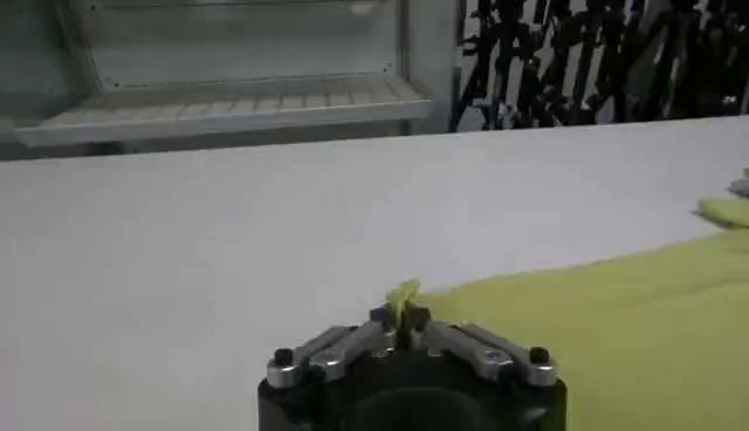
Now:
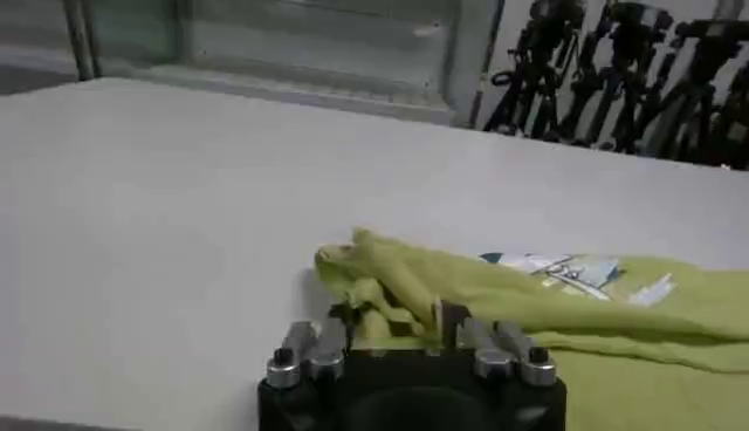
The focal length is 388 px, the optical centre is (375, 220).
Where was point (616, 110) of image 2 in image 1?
[598, 57]
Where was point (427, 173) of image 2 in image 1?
[462, 239]
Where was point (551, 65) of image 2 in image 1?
[524, 21]
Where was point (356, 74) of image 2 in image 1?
[301, 75]
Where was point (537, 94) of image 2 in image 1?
[517, 59]
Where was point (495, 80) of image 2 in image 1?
[464, 50]
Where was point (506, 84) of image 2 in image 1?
[474, 54]
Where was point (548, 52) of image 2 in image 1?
[518, 7]
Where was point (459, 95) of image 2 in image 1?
[426, 76]
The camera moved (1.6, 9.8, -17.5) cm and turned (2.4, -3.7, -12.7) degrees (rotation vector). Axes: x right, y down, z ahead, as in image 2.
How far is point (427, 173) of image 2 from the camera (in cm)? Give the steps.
In image 1: (462, 239)
Lens distortion: small
With the camera's turn undone = (462, 239) rotated by (-2.4, 3.7, 12.7) degrees = (481, 278)
Shift in y = 278 - 173 = 105 px
Pixels from centre = 278 - 220 = 58 px
Depth = (focal length × move down - pixels from centre × move ahead) / shift = (388 × 9.8 - 58 × (-17.5)) / 105 = (3802.4 - (-1015)) / 105 = 4817.4 / 105 = 45.9 cm
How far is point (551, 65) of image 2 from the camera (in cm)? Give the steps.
In image 1: (524, 21)
Lens distortion: small
With the camera's turn undone = (524, 21) rotated by (-2.4, 3.7, 12.7) degrees = (590, 76)
Shift in x = 590 - 551 = 39 px
Pixels from centre = 590 - 375 = 215 px
Depth = (focal length × move right - pixels from centre × move ahead) / shift = (388 × 1.6 - 215 × (-17.5)) / 39 = (620.8 - (-3762.5)) / 39 = 4383.3 / 39 = 112.4 cm
